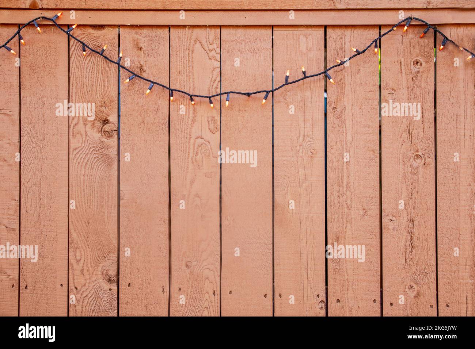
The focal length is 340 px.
What's the range from the camera to the vertical wooden plank at (45,172)?
38.2 inches.
How far does the vertical wooden plank at (45,172) sit from the spot at (57,106)?
7.4 inches.
What is the true 3D distance from the spot at (408,204) to the spot at (407,190)?
1.6 inches.
what is distance of the spot at (407,190) to the camera
37.7 inches.
Let me know the depth of the spot at (408,204).
37.7 inches.
